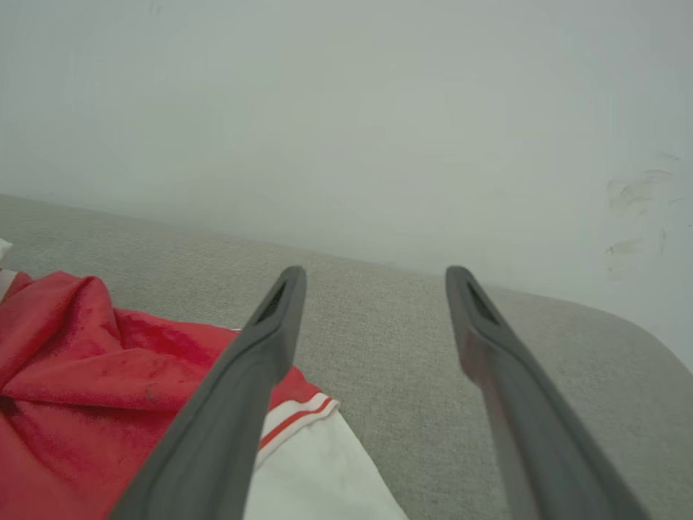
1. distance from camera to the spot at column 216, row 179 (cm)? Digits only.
61.3
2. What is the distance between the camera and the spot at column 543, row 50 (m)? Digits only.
0.424
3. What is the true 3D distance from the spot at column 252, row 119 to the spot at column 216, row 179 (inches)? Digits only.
5.0
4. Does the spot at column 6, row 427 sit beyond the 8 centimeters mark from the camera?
Yes.
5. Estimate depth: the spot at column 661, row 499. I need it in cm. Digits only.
20.2
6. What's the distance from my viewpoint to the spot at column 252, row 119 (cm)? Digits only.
55.0
